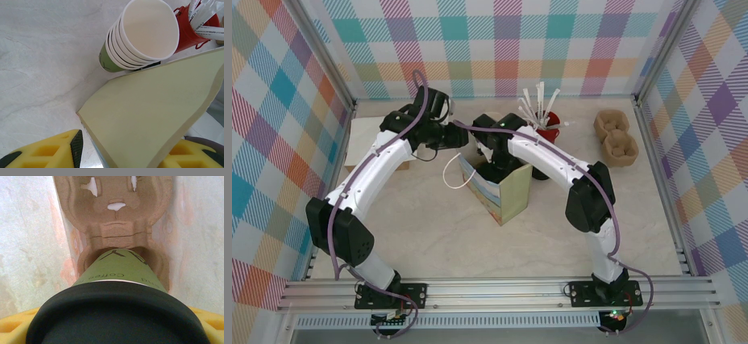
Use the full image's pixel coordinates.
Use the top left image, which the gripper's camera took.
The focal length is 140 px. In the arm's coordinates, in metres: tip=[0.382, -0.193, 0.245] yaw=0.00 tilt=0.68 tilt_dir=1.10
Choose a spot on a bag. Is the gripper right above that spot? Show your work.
Bag: at (150, 115)
Going straight down, the gripper lands at: (111, 136)
Gap right in the image ≈ 0.017 m
Gap up in the image ≈ 0.015 m
Image right, in the arm's axes = (cos(yaw), sin(yaw)) = (cos(0.00), sin(0.00)) = (1.000, 0.000)
Image up, in the arm's axes = (-sin(yaw), cos(yaw)) = (0.000, 1.000)
Move = gap right · image right + gap up · image up = 0.017 · (1.000, 0.000) + 0.015 · (0.000, 1.000) = (0.017, 0.015) m
Target = tip + move = (0.382, -0.193) + (0.017, 0.015) = (0.399, -0.178) m
Distance to move = √(0.017² + 0.015²) = 0.023 m
Lined up (within 0.02 m)? 0.023 ≥ 0.02, so no
